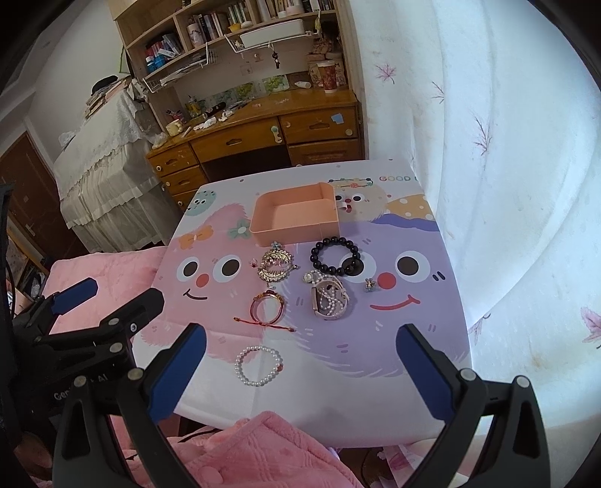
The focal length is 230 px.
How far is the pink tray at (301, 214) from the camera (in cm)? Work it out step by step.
Actual size ≈ 19.0 cm
Edges: (251, 222), (336, 208)
Size in pixels = √((336 - 251)² + (222 - 208)²) = 86 px
Distance = focal length · actual size / size in pixels = 230 · 19.0 / 86 = 50.8 cm
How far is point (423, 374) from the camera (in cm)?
7.7
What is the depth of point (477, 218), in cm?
24.9
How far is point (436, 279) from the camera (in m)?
0.357
